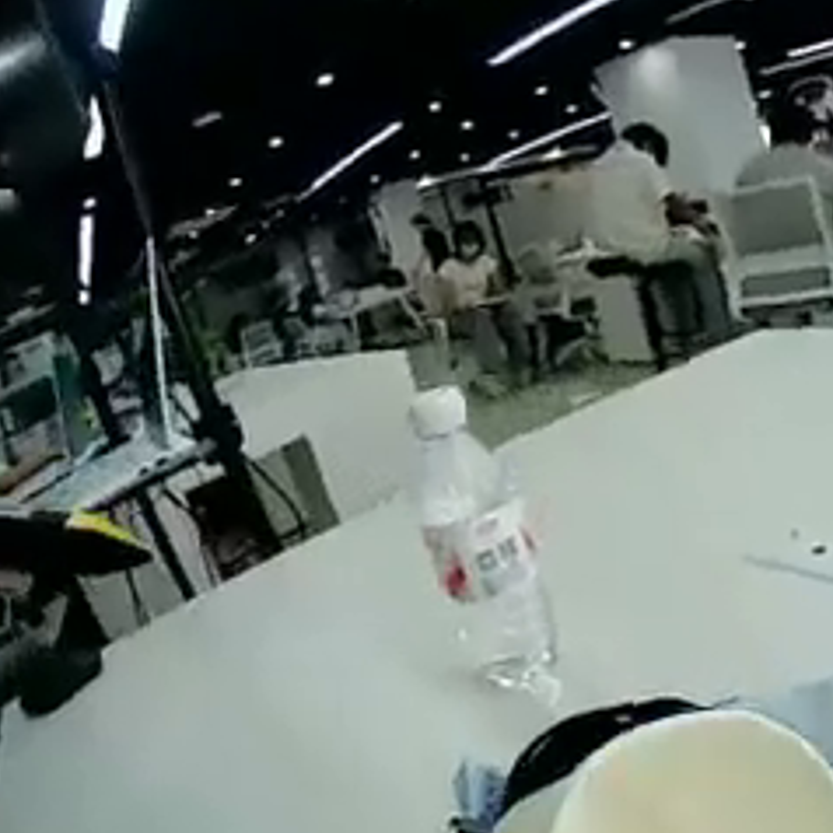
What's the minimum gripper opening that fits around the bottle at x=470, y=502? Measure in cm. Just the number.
5.8
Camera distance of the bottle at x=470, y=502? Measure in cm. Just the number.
40.8
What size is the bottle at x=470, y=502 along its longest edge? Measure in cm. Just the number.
18.8
